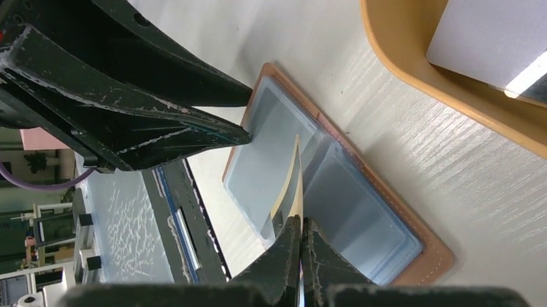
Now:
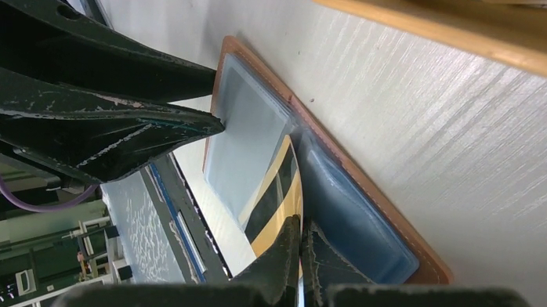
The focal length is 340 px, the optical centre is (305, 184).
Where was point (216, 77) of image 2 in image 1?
[252, 96]
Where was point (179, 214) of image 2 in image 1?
[178, 211]
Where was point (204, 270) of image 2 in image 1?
[198, 267]
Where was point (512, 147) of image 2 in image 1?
[510, 196]
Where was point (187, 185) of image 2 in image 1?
[195, 185]
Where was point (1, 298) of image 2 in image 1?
out of view
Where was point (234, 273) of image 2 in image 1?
[234, 273]
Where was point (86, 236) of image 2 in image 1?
[41, 221]
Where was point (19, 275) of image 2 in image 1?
out of view
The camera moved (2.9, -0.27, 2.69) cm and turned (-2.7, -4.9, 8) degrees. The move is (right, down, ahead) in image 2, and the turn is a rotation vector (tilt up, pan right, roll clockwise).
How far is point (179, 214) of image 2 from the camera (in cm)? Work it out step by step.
Match in image 1: (178, 211)
Lens distortion: small
Corrected for the turn = (178, 211) rotated by (2.7, 4.9, -8) degrees = (214, 209)
Parallax in x = 214 - 179 = 35 px
Pixels from centre = 214 - 305 = -91 px
Depth = (focal length × move right - pixels from centre × move ahead) / parallax = (340 × 2.9 - (-91) × 2.69) / 35 = (986 - (-244.79)) / 35 = 1230.79 / 35 = 35.2 cm
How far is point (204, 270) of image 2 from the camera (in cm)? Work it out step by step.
Match in image 1: (198, 267)
Lens distortion: small
Corrected for the turn = (198, 267) rotated by (2.7, 4.9, -8) degrees = (241, 260)
Parallax in x = 241 - 204 = 37 px
Pixels from centre = 241 - 305 = -64 px
Depth = (focal length × move right - pixels from centre × move ahead) / parallax = (340 × 2.9 - (-64) × 2.69) / 37 = (986 - (-172.16)) / 37 = 1158.16 / 37 = 31.3 cm
